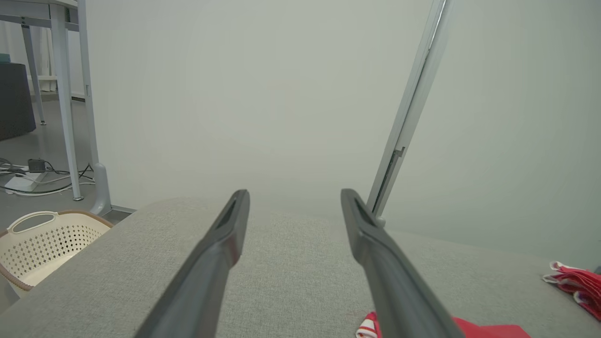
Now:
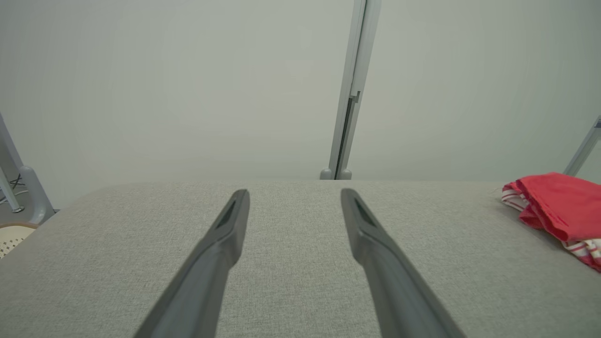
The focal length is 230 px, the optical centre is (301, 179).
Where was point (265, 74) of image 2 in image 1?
[320, 121]
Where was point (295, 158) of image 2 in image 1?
[333, 198]
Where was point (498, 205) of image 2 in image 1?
[537, 282]
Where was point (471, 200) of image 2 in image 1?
[508, 272]
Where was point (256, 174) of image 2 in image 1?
[294, 207]
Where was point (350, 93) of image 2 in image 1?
[395, 146]
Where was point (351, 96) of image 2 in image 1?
[396, 150]
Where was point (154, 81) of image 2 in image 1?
[226, 114]
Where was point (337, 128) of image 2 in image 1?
[377, 177]
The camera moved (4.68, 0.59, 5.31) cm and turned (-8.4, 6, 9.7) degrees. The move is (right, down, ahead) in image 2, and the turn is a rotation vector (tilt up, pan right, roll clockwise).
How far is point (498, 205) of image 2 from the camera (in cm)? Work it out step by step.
Same point in image 1: (537, 282)
Lens distortion: too large to triangulate
Estimated depth ≈ 42.2 cm
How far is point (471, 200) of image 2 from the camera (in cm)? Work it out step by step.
Same point in image 1: (508, 272)
Lens distortion: too large to triangulate
Estimated depth ≈ 42.9 cm
